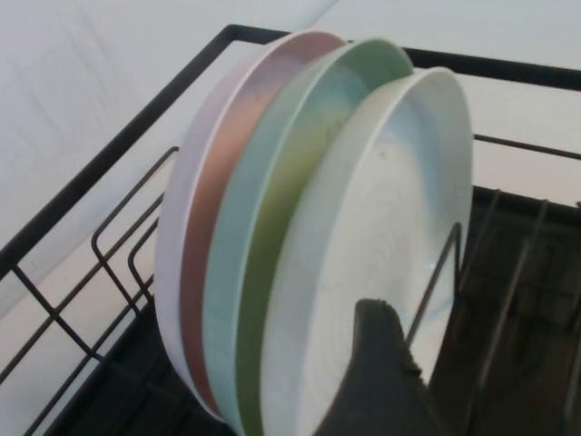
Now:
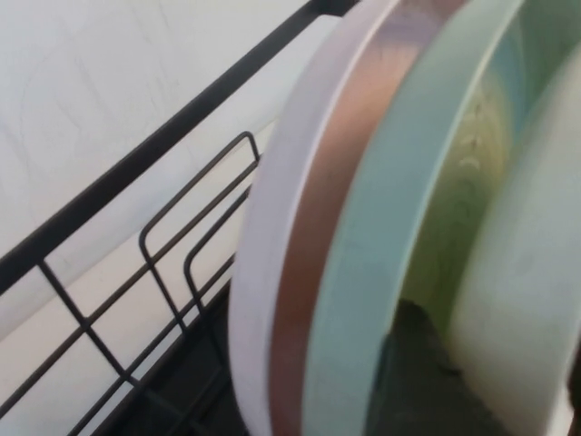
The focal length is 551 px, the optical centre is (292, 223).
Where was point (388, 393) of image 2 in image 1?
on the gripper
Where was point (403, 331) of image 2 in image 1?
on the gripper
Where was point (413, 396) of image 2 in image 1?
on the gripper
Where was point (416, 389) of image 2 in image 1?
on the gripper
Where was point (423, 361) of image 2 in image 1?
on the gripper
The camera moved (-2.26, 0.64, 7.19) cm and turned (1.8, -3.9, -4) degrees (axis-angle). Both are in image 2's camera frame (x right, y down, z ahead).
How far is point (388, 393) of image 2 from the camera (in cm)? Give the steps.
Match in image 1: it moves with the camera, so can't triangulate
Estimated depth ~ 8.1 cm
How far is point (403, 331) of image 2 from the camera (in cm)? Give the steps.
Match in image 1: it moves with the camera, so can't triangulate
Estimated depth ~ 9.2 cm
